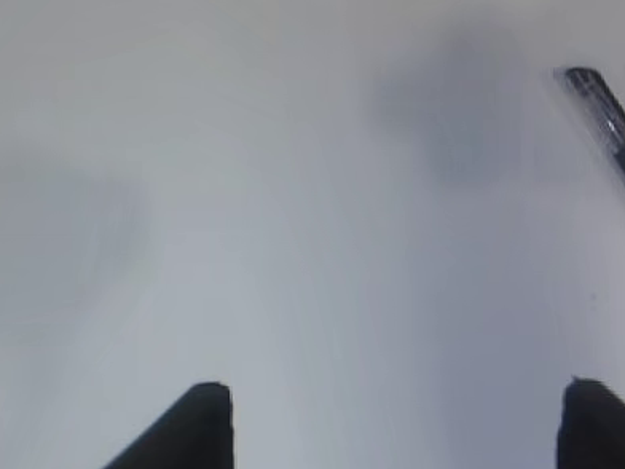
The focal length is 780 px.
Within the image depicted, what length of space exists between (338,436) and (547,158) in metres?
0.140

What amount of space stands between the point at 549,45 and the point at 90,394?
230 mm

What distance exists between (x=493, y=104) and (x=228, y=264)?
0.412 feet

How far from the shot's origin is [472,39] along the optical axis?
12.60 inches

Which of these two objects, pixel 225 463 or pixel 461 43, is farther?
pixel 461 43

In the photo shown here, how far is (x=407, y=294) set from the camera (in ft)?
1.022

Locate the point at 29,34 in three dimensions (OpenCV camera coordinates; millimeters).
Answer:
(-111, -79, 322)

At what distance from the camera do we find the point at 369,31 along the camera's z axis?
0.321m

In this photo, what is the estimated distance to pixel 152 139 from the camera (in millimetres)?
318

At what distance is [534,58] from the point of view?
31.9cm

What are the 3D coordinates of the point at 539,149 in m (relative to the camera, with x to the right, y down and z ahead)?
(0.093, -0.035, 0.316)

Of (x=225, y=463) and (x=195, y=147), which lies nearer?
(x=225, y=463)

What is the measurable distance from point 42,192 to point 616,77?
0.236 meters

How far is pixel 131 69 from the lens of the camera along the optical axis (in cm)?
32.1

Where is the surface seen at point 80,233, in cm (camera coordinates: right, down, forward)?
(-9.0, 0.0, 31.6)

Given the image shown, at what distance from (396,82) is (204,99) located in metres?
0.077

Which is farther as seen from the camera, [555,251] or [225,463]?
[555,251]

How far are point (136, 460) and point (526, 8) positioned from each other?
278mm

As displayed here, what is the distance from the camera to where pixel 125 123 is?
1.047 ft

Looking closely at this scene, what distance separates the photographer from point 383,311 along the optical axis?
0.311 metres

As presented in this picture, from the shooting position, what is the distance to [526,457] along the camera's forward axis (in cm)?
30.5
